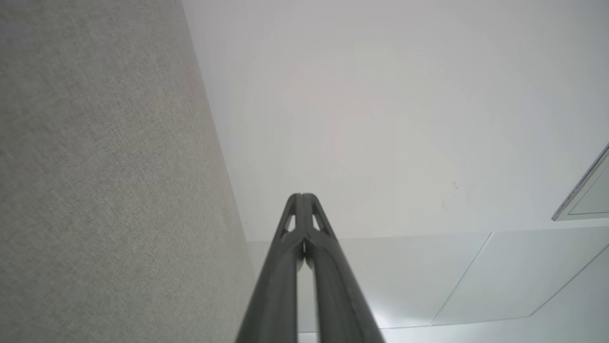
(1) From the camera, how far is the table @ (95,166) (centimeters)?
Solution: I'd estimate 15.7 centimeters.
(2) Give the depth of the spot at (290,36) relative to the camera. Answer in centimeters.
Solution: The spot at (290,36) sits about 45.2 centimeters away.
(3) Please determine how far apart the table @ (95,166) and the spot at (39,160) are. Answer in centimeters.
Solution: roughly 3.6 centimeters
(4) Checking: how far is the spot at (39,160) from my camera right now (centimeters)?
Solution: Roughly 12.2 centimeters from the viewpoint.
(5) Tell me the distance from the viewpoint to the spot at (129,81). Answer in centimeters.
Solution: The spot at (129,81) sits about 19.2 centimeters away.
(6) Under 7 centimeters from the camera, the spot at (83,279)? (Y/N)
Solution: N
